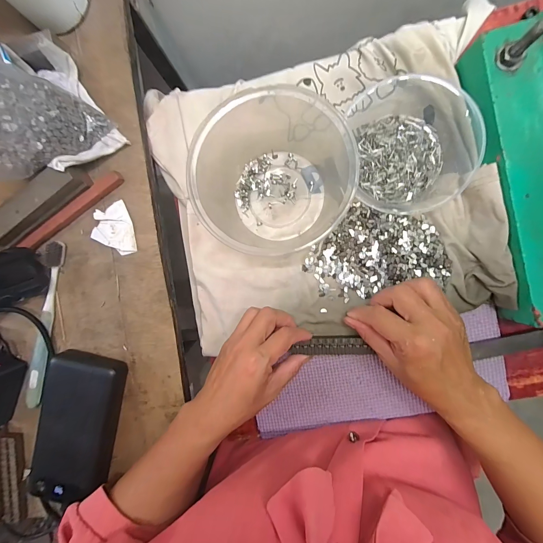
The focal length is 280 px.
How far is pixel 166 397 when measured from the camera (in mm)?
306

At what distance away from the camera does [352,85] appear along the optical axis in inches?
11.90

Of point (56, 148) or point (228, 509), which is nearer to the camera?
point (228, 509)

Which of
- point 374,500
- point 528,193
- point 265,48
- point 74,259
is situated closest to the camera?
point 374,500

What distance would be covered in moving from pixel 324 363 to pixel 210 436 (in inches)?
5.38

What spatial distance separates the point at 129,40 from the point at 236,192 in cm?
18.6

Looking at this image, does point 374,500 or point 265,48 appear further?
point 265,48

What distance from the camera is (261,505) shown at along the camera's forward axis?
20.8cm

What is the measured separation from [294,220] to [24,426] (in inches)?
15.14

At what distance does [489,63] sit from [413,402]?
32.6 cm

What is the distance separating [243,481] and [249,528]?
0.04 metres

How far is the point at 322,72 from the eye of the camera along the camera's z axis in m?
0.31

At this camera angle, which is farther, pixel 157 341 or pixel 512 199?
pixel 157 341

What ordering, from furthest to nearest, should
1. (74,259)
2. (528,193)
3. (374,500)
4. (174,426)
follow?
(74,259), (174,426), (528,193), (374,500)

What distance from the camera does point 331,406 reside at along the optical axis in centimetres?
31.7

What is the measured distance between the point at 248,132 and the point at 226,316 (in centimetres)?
20.5

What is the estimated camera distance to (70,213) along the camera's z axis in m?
0.30

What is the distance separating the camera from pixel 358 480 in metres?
0.22

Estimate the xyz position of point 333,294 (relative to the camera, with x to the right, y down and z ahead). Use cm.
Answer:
(6.7, 2.5, 30.8)

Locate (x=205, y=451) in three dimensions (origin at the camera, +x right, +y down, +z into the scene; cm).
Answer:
(-6.1, 16.5, 26.1)

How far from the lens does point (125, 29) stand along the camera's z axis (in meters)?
0.29

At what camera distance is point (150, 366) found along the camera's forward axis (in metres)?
0.31

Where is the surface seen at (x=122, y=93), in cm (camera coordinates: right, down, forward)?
(-15.2, -18.2, 29.2)
